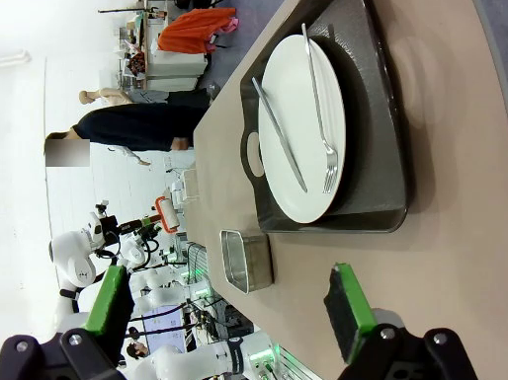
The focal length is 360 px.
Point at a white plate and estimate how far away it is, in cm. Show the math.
Location: (287, 83)
Endpoints: (296, 34), (308, 222)
Apparent size = √((308 - 296)² + (222 - 34)²) = 188 px
True size ≈ 25.5 cm
Distance = focal length · true size / apparent size = 360 · 25.5 / 188 = 48.8 cm
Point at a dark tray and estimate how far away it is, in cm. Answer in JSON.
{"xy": [370, 202], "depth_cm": 37.5}
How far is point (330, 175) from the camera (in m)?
0.42
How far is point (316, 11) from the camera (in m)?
0.41
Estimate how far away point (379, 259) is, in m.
0.37
